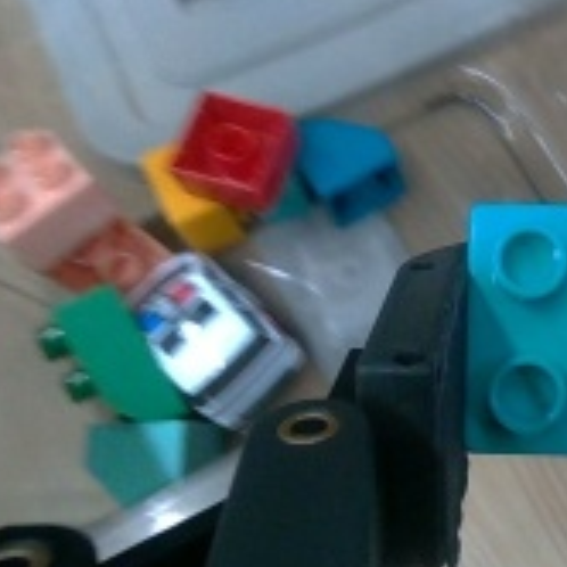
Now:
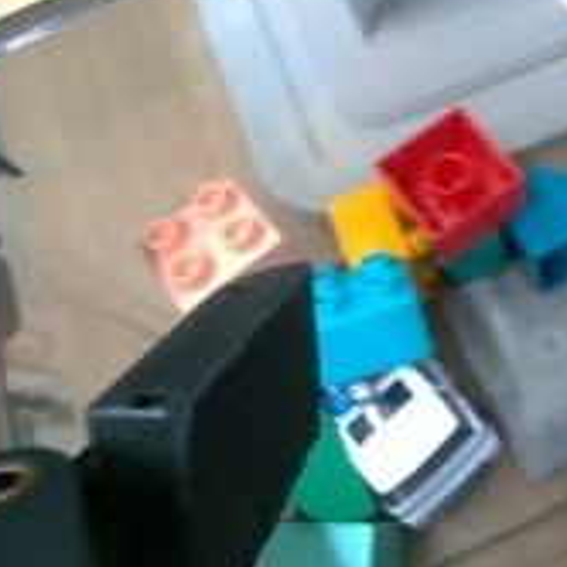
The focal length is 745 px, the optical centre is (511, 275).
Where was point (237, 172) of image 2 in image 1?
[55, 122]
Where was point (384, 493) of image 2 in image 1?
[192, 394]
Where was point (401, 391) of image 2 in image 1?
[208, 310]
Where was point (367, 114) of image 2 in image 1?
[179, 75]
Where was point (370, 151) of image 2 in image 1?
[186, 109]
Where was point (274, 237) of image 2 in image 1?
[86, 178]
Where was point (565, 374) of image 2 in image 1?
[361, 295]
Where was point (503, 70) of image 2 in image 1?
[307, 35]
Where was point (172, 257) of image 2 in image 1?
out of view
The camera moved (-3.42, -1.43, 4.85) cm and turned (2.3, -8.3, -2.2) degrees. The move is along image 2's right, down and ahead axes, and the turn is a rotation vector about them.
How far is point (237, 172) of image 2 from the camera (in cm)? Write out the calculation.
In image 1: (55, 122)
Lens distortion: small
Without the rotation = (55, 122) rotated by (-2.3, 8.3, 2.2) degrees = (200, 149)
Shift in x = 200 − 237 = -37 px
Pixels from centre = 200 − 511 = -311 px
Depth = (focal length × move right − pixels from centre × move ahead) / shift = (745 × (-3.42) − (-311) × 4.85) / (-37) = (-2547.9 − (-1508.35)) / (-37) = -1039.55 / (-37) = 28.1 cm
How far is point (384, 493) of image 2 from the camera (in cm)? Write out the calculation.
In image 1: (192, 394)
Lens distortion: small
Without the rotation = (192, 394) rotated by (-2.3, 8.3, 2.2) degrees = (307, 408)
Shift in y = 408 − 493 = -85 px
Pixels from centre = 408 − 275 = 133 px
Depth = (focal length × move down − pixels from centre × move ahead) / shift = (745 × (-1.43) − 133 × 4.85) / (-85) = (-1065.35 − 645.05) / (-85) = -1710.4 / (-85) = 20.1 cm
